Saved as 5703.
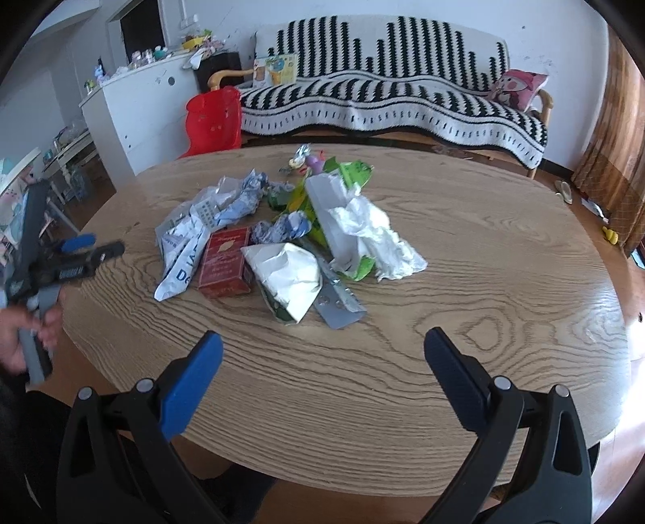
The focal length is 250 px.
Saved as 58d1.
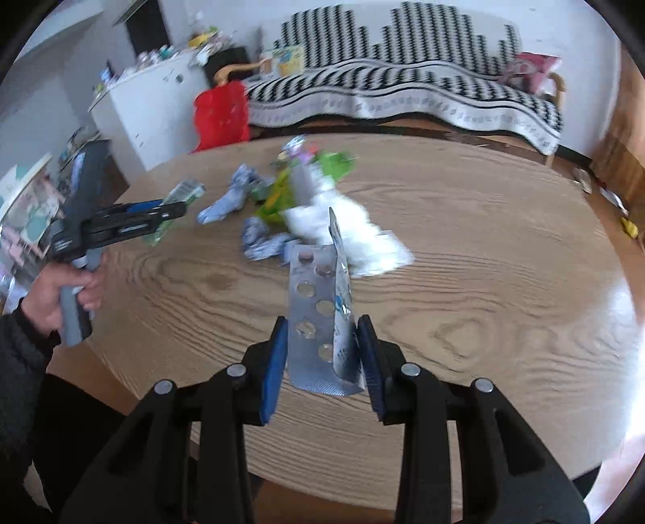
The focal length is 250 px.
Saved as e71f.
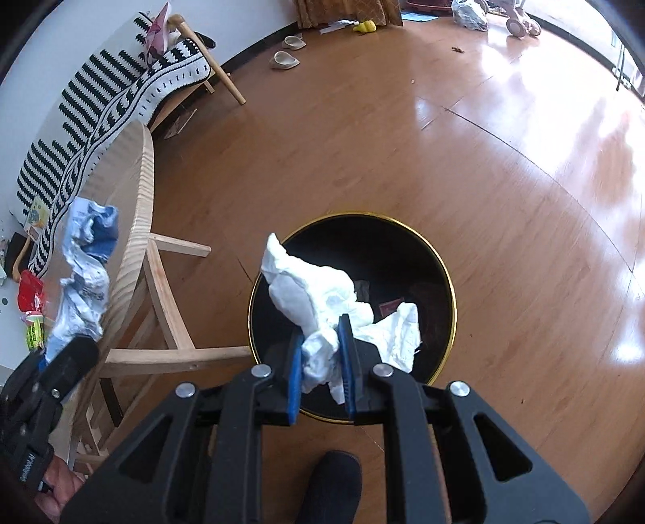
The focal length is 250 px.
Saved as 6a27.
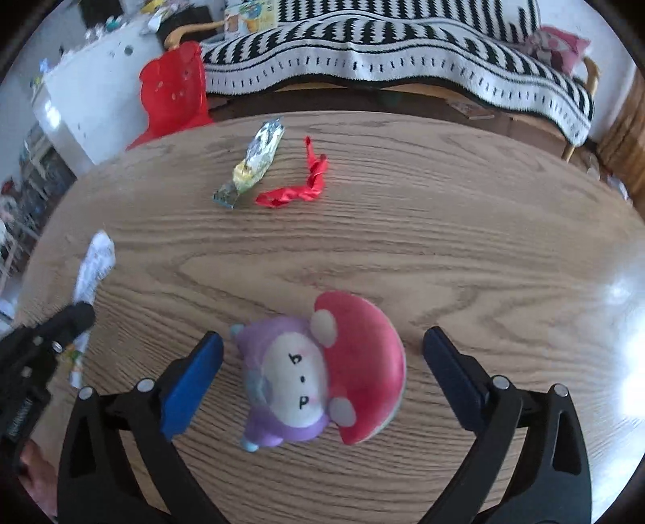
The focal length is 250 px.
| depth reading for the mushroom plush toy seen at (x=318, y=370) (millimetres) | 82 |
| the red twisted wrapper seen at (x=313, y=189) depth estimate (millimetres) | 162 |
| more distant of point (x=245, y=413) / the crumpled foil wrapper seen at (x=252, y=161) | crumpled foil wrapper seen at (x=252, y=161) |
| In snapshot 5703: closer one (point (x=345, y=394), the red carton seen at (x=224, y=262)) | point (x=345, y=394) |
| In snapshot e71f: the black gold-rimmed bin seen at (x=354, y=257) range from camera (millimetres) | 391 |
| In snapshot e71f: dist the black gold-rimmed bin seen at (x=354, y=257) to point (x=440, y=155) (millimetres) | 434 |
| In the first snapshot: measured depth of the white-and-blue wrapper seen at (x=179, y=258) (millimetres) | 243 |
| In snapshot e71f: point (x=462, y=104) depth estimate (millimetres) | 609 |
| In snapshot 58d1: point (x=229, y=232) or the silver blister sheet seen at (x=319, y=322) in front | silver blister sheet seen at (x=319, y=322) |
